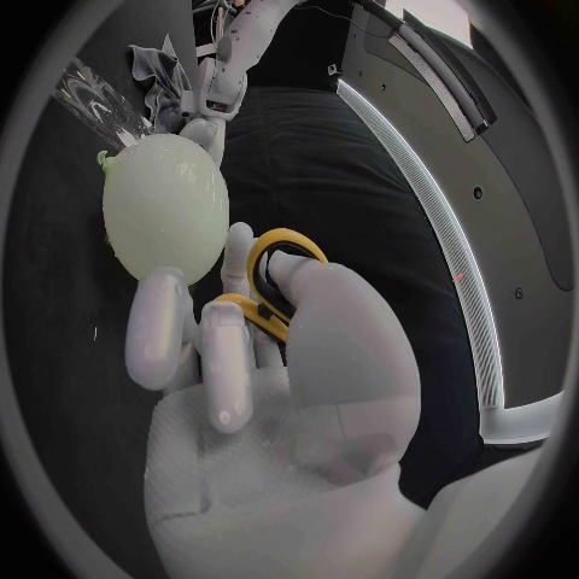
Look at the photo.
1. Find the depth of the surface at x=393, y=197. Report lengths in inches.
around 42 in
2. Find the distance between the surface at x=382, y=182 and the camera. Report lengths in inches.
around 43 in
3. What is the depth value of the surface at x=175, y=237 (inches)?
around 5 in
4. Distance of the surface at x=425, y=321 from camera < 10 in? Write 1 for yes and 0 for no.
0
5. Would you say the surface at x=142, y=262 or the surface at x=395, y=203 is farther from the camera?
the surface at x=395, y=203
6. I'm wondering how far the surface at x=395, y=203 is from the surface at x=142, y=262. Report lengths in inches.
around 58 in
